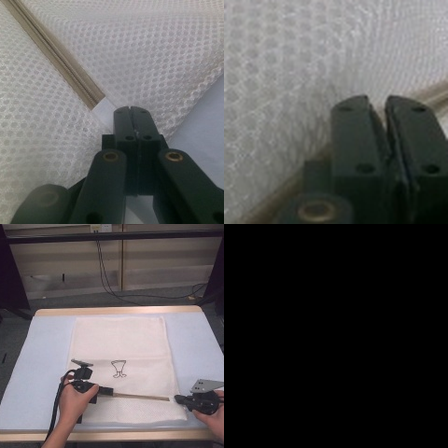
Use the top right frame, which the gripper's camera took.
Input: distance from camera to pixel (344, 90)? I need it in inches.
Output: Close to 5.5 inches.
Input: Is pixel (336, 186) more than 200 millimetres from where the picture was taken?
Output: no
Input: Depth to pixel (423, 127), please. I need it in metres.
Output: About 0.095 metres from the camera.
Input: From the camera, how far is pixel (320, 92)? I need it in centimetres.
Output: 12.7 centimetres, roughly.
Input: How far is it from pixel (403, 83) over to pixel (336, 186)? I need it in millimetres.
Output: I'd say 96 millimetres.
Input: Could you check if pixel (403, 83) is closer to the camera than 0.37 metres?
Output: yes
